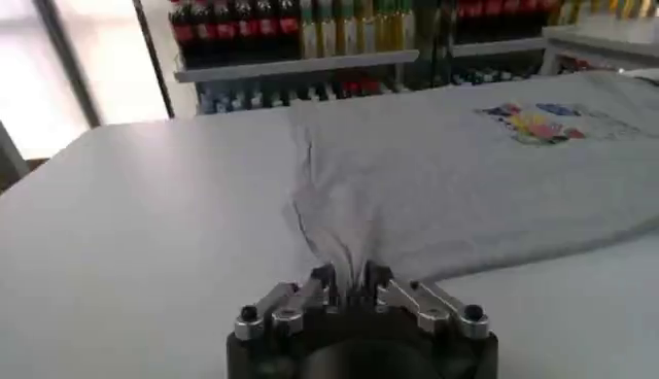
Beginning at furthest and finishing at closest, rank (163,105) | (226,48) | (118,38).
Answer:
(163,105) → (118,38) → (226,48)

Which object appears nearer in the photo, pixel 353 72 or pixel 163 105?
pixel 353 72

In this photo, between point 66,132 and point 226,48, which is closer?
point 226,48

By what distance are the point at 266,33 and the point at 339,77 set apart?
310 mm

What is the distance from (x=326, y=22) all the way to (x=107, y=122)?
57.78 inches

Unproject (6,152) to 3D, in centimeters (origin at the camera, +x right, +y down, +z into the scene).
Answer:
(-84.8, -10.8, 88.5)

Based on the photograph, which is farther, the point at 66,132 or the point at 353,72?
the point at 66,132

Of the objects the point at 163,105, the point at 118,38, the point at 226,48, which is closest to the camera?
the point at 226,48

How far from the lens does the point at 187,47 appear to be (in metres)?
1.145

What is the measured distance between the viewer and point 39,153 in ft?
6.480

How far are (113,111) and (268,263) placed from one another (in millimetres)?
2090

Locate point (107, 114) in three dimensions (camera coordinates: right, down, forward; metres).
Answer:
(-1.258, -0.447, 1.900)

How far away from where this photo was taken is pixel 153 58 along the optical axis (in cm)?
108.3

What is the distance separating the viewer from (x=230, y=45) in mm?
1173

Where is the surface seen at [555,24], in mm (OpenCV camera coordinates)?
(794, -600, 1189)

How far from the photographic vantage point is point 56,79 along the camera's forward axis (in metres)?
1.770

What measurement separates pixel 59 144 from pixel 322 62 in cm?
174.3

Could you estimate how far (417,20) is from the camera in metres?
1.239

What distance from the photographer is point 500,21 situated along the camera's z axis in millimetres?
1305

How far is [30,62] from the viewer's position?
171.4 cm

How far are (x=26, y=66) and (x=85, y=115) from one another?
1.070ft

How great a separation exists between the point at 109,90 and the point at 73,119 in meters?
0.295

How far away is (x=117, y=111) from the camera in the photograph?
6.226ft
